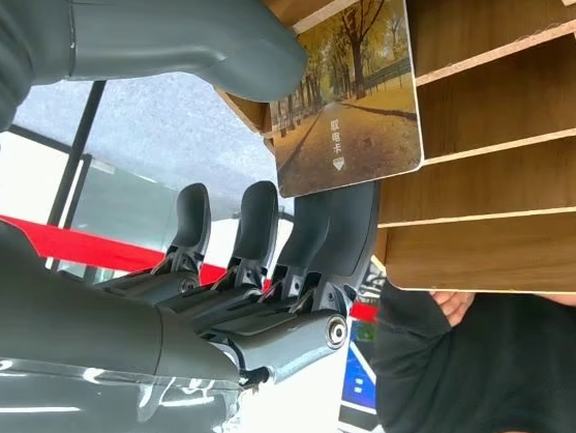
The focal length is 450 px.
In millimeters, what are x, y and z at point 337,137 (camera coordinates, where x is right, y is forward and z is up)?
(13, 114, 20)

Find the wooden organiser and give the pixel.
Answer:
(566, 154)

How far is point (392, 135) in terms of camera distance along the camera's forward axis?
10.2 centimetres

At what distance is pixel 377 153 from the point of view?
105 millimetres

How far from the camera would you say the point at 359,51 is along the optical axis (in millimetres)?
107

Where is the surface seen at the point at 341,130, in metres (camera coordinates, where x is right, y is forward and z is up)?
(0.014, 0.113, 0.022)

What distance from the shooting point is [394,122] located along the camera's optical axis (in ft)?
0.33

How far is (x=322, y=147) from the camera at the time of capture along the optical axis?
11.9cm

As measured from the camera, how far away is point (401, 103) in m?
0.10

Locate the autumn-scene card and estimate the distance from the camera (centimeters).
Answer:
(346, 92), 11.0 centimeters

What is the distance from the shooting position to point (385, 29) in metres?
0.10

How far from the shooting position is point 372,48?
0.10m
